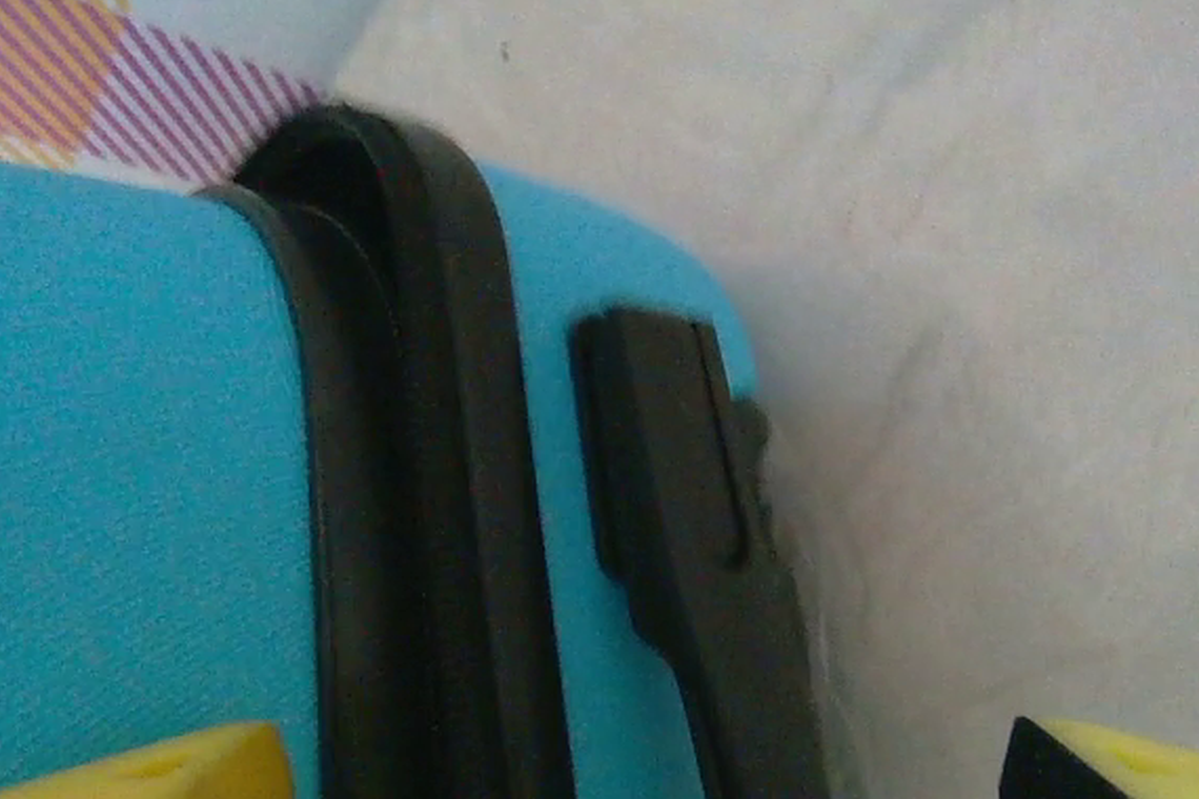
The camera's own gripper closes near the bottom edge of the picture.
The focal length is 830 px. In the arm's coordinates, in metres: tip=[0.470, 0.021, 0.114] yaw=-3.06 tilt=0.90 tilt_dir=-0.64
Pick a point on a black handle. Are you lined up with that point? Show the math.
Black handle: at (699, 619)
Where the gripper would land if it went straight down: (828, 708)
Offset right in the image ≈ -0.011 m
Offset up in the image ≈ 0.013 m
Image right, in the arm's axes = (cos(yaw), sin(yaw)) = (cos(-3.06), sin(-3.06)) = (-0.997, -0.082)
Image up, in the arm's axes = (-sin(yaw), cos(yaw)) = (0.082, -0.997)
Move = offset right · image right + offset up · image up = -0.011 · (-0.997, -0.082) + 0.013 · (0.082, -0.997) = (0.012, -0.012) m
Goal = tip + move = (0.470, 0.021) + (0.012, -0.012) = (0.482, 0.009) m
Distance to move = √(0.012² + (-0.012)²) = 0.017 m
Lined up (within 0.02 m)? 0.017 < 0.02, so yes
